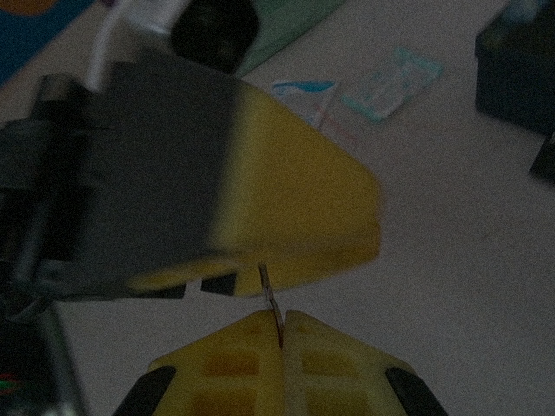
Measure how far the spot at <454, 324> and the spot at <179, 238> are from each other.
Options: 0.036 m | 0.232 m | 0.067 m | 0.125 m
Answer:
0.232 m
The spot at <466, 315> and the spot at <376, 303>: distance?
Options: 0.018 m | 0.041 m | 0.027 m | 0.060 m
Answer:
0.060 m
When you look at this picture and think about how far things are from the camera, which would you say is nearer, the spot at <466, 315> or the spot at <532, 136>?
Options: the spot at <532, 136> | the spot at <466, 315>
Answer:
the spot at <466, 315>
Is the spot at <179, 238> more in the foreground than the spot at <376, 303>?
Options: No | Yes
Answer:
Yes
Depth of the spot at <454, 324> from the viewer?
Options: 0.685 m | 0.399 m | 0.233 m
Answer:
0.233 m
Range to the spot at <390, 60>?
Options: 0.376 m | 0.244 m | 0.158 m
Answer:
0.376 m
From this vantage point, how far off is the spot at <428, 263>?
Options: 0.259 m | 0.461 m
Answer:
0.259 m
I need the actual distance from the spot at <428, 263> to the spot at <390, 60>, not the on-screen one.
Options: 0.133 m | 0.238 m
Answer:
0.238 m
